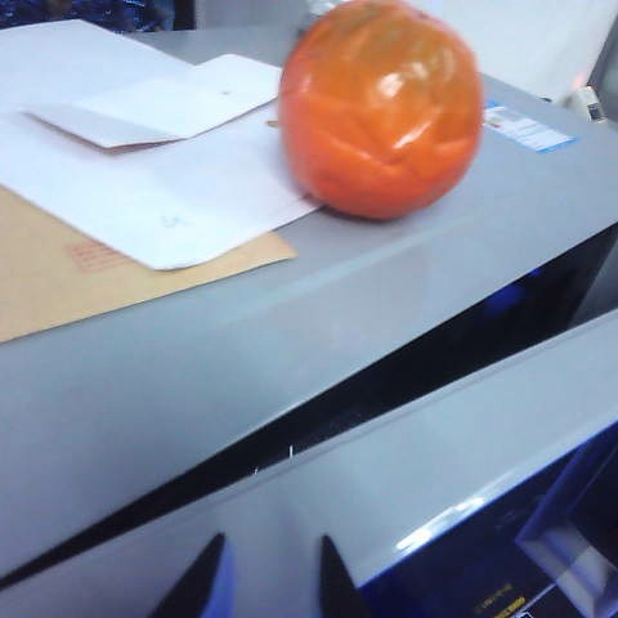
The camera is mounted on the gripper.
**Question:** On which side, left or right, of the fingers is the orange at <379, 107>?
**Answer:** right

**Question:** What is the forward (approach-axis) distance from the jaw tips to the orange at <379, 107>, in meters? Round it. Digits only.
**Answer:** 0.13

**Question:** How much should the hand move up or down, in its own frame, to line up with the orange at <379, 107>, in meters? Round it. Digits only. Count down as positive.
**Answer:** -0.05

